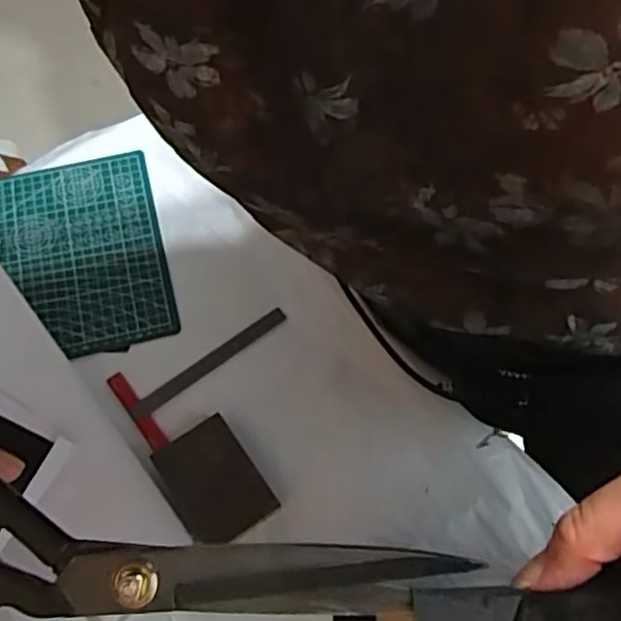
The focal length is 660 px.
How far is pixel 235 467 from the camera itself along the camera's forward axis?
1.840ft

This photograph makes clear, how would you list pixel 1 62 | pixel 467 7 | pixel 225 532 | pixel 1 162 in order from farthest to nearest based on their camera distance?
1. pixel 1 62
2. pixel 1 162
3. pixel 225 532
4. pixel 467 7

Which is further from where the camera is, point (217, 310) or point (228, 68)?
point (217, 310)

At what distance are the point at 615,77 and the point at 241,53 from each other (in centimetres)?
12.7

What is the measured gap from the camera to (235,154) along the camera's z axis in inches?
10.94

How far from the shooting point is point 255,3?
21.2 cm

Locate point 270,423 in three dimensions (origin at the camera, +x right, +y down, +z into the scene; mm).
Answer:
(-36, 102, 602)

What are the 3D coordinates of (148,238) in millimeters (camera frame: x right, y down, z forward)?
(-164, -73, 669)

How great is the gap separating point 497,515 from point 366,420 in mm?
137

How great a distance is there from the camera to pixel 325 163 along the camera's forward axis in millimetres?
250

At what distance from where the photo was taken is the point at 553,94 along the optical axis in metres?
0.19

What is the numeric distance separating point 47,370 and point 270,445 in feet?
0.68

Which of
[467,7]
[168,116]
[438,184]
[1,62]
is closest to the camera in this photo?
[467,7]

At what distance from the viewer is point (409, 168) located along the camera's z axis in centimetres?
24.4

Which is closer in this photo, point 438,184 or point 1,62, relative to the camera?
point 438,184

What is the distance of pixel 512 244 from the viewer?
0.25 m

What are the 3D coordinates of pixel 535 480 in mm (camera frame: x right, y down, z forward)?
(197, 149, 575)

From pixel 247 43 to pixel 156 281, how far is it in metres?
0.44

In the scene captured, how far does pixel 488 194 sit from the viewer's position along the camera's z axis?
0.23 m

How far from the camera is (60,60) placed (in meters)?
1.77

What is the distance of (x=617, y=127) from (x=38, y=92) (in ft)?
6.01

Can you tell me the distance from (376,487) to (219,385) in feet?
0.55
